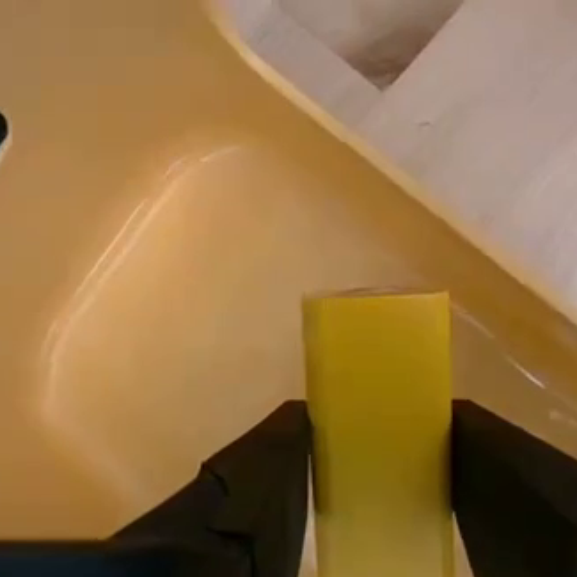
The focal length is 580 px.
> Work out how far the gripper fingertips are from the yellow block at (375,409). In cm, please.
Approximately 1.7 cm.
